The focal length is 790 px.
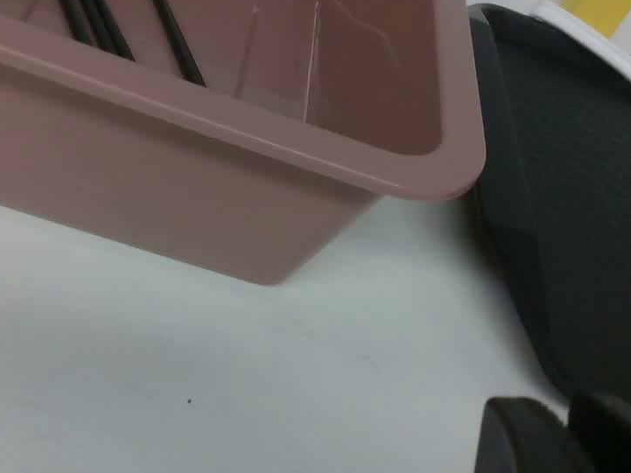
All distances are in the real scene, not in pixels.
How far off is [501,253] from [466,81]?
0.288 ft

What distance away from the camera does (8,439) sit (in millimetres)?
212

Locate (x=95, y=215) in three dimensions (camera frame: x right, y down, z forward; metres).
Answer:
(-0.073, -0.007, 0.259)

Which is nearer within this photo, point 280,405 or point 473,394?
point 280,405

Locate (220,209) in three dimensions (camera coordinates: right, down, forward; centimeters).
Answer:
(-3.0, -0.8, 24.5)

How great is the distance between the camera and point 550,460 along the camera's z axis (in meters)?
0.098

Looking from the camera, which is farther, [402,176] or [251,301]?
[251,301]

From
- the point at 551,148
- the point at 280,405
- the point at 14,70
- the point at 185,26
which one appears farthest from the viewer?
the point at 551,148

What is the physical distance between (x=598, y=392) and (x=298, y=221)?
15.2cm

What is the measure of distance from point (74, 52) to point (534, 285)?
0.675 feet

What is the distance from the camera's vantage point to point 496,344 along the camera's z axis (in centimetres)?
31.9

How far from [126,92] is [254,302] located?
11.0cm

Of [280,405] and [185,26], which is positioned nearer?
[280,405]

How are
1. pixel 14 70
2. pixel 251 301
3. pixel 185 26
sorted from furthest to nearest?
pixel 185 26 > pixel 251 301 > pixel 14 70

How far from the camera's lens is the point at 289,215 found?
242 millimetres

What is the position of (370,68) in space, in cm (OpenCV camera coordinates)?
(2.2, -6.8, 32.7)

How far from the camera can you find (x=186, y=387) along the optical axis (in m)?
0.247

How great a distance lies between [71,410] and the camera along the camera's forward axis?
0.226m

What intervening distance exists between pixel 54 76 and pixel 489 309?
0.207 m

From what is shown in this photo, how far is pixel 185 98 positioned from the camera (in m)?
0.200

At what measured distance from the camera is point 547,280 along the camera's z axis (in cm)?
35.8

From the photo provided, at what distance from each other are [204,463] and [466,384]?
0.111m

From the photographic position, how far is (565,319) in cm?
34.4
